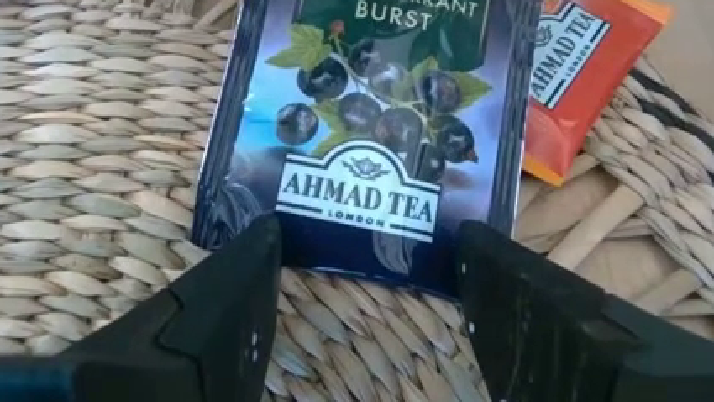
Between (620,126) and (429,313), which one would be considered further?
(620,126)

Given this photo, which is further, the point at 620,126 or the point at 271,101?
the point at 620,126

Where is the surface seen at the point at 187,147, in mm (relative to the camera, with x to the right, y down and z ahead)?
(-37, -12, 117)

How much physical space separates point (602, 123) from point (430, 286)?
6.1cm

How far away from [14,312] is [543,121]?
120 millimetres

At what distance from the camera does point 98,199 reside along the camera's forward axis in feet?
0.362

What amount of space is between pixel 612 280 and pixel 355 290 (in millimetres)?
55

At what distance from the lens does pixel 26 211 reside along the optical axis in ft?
0.352

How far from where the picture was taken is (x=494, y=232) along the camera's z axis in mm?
105

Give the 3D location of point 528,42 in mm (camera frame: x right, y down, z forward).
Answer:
(38, -35, 122)

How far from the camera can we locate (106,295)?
0.107 m

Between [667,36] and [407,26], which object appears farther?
[667,36]

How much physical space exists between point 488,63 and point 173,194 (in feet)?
0.240

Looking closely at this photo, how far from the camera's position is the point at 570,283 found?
0.084 metres

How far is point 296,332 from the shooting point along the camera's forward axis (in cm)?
11.0

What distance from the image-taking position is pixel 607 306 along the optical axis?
0.077 meters

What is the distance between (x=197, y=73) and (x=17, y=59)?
0.134ft

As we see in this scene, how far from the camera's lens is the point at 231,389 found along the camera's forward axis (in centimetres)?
7.3

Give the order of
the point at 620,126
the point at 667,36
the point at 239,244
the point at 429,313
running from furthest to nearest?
1. the point at 667,36
2. the point at 620,126
3. the point at 429,313
4. the point at 239,244

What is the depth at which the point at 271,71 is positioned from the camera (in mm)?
115

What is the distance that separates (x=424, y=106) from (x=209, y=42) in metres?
0.054

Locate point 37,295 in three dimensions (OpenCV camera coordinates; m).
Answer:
(-0.062, 0.018, 0.103)

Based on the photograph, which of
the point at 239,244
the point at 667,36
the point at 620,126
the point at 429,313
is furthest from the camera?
the point at 667,36
